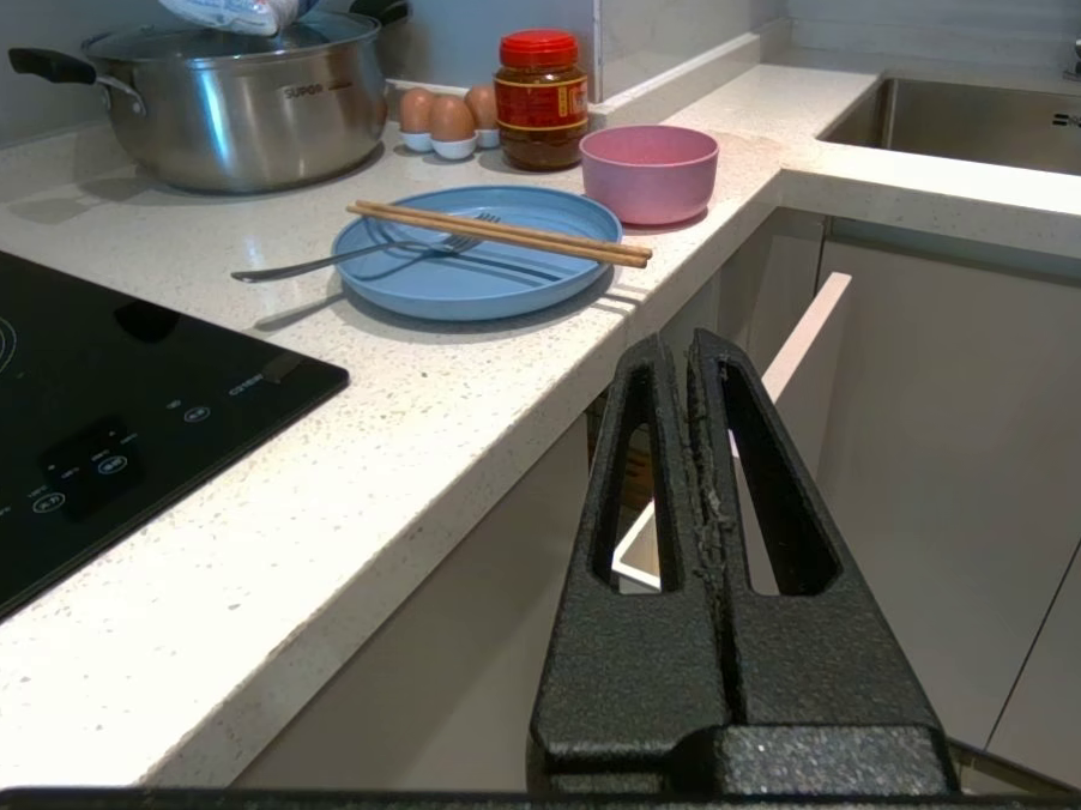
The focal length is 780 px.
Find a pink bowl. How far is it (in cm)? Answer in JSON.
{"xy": [640, 170], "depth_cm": 59.3}
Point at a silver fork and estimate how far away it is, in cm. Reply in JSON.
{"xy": [454, 245], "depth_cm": 58.0}
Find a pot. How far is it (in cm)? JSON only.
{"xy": [247, 113], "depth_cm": 63.2}
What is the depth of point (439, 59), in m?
0.835
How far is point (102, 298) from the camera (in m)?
0.513
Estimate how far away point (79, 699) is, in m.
0.279
